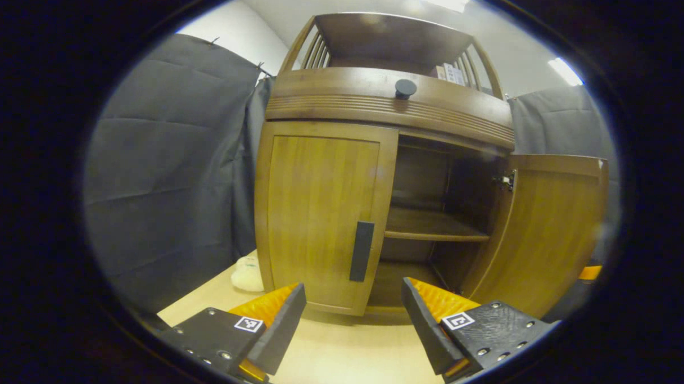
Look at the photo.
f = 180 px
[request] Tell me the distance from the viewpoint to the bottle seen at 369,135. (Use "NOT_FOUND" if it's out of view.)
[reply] NOT_FOUND
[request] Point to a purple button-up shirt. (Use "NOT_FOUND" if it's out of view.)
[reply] NOT_FOUND
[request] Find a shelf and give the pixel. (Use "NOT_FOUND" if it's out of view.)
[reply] 431,227
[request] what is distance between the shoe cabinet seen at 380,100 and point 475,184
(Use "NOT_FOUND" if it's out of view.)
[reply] 39.2 centimeters
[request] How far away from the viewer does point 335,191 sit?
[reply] 34.2 centimeters
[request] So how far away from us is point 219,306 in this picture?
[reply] 39.7 centimeters
